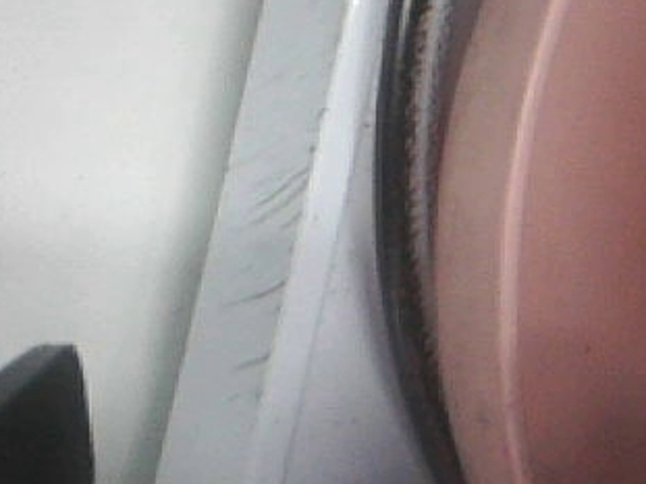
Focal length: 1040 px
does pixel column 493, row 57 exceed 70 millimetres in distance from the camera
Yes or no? Yes.
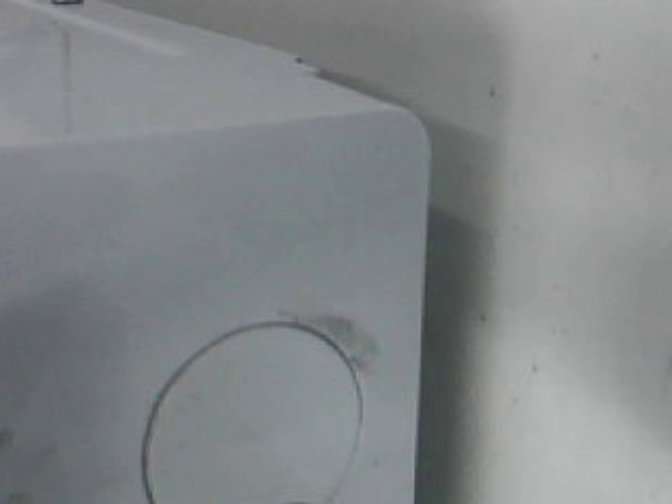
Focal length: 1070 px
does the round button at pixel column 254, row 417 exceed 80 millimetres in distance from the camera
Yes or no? Yes.
